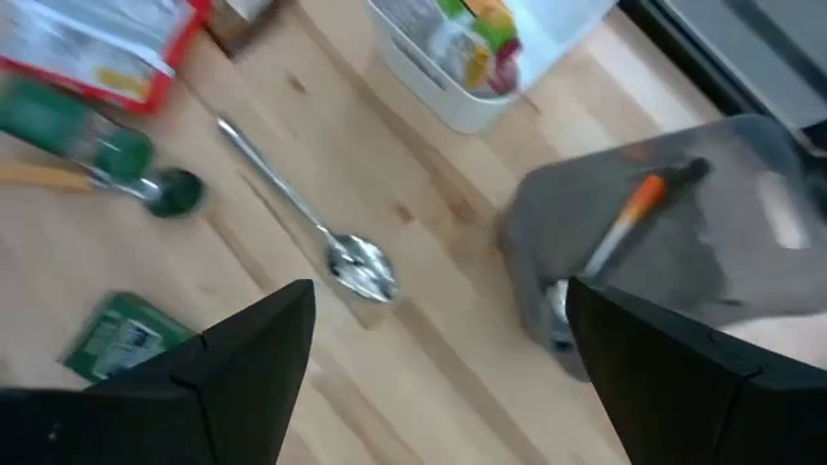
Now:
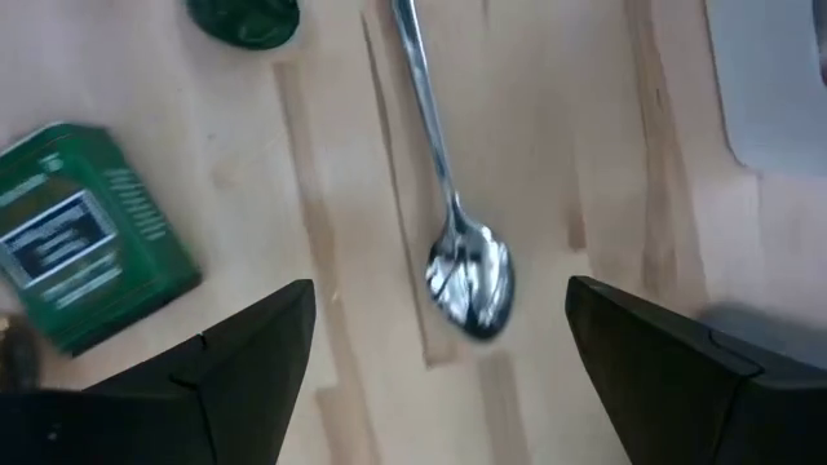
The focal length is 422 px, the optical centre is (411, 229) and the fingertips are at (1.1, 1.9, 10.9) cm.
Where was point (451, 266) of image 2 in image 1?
[351, 270]
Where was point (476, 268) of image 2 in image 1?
[368, 268]
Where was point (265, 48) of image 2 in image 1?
[192, 206]
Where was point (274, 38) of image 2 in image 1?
[193, 198]
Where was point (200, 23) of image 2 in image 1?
[157, 213]
